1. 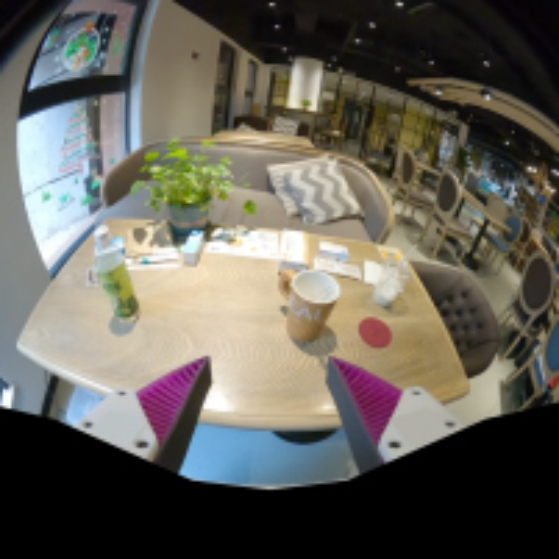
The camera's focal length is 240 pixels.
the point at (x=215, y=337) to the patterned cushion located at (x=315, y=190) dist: 1.15 m
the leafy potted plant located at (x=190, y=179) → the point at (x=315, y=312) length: 0.48 m
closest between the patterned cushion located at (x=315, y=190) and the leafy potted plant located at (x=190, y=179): the leafy potted plant
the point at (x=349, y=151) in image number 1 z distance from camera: 5.42 m
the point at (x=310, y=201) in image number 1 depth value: 1.36 m
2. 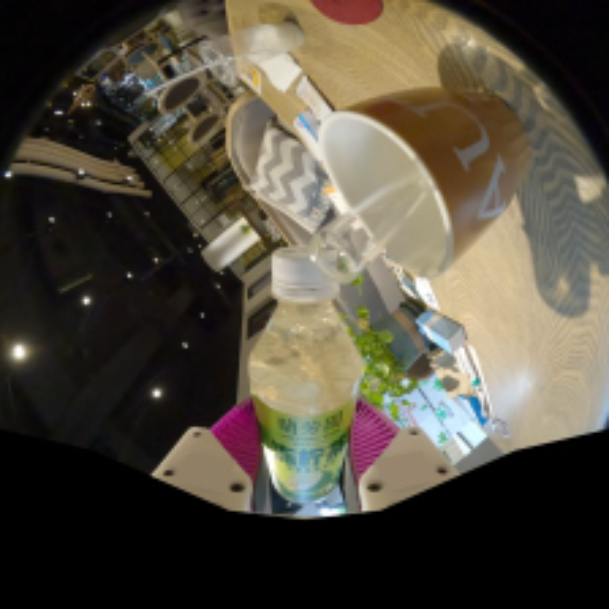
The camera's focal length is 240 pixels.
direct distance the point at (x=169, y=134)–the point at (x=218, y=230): 3.18 m
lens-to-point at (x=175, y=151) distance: 4.40 m
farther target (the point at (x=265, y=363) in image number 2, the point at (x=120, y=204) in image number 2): the point at (x=120, y=204) in image number 2
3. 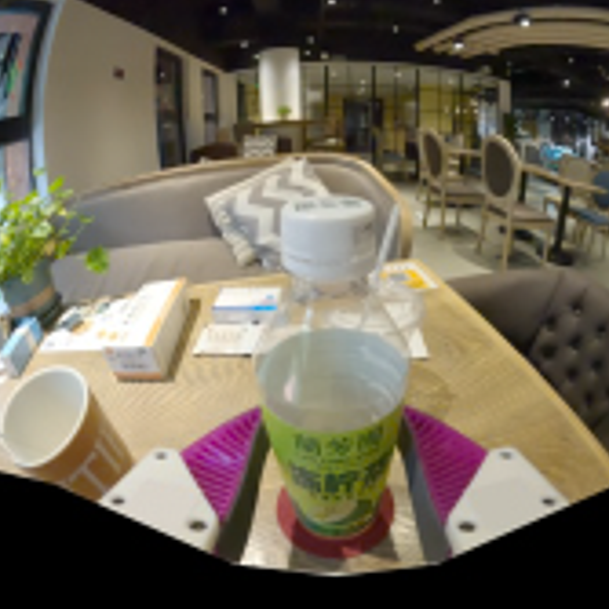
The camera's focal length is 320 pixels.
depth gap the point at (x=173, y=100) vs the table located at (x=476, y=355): 2.94 m
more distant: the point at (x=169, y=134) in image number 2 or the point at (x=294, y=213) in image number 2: the point at (x=169, y=134) in image number 2
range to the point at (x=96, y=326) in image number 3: 0.44 m
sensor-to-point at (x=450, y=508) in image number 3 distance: 0.07 m
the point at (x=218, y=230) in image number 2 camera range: 5.65 m
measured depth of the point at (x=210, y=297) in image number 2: 5.24 m
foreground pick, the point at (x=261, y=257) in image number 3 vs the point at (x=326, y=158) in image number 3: the point at (x=261, y=257) in image number 3
